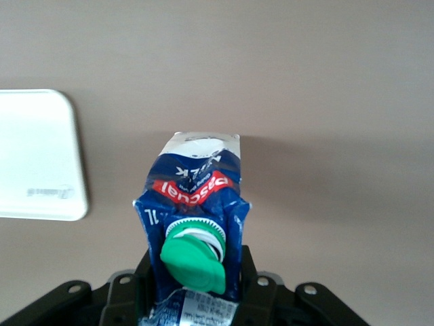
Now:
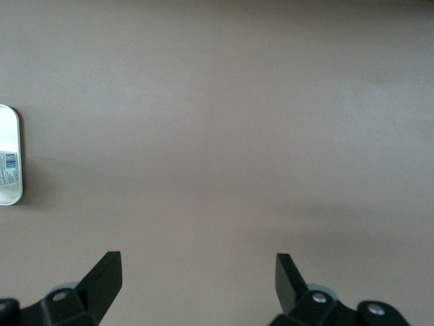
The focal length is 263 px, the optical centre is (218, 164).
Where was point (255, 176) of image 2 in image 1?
[416, 182]
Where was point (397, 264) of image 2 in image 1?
out of view
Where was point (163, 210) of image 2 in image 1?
[269, 227]
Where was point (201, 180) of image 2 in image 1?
[329, 188]
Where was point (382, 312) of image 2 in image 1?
on the gripper
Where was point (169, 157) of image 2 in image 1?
[281, 156]
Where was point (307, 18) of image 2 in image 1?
out of view
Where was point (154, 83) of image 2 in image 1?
[261, 40]
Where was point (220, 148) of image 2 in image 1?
[363, 141]
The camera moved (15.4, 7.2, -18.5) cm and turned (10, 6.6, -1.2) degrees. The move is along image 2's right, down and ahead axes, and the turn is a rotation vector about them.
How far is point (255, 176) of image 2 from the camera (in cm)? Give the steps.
In image 1: (416, 182)
Lens distortion: small
Corrected for the turn = (416, 182) rotated by (-10, -6.6, 1.2) degrees = (376, 230)
Disparity in x = 376 - 255 = 121 px
Pixels from centre = 376 - 218 = 158 px
Depth = (focal length · move right - pixels from centre · move ahead) / disparity = (263 · 15.4 - 158 · (-18.5)) / 121 = (4050.2 - (-2923)) / 121 = 6973.2 / 121 = 57.6 cm
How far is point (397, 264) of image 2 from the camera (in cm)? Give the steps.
In image 1: out of view, so can't triangulate
Depth ≈ 58.9 cm
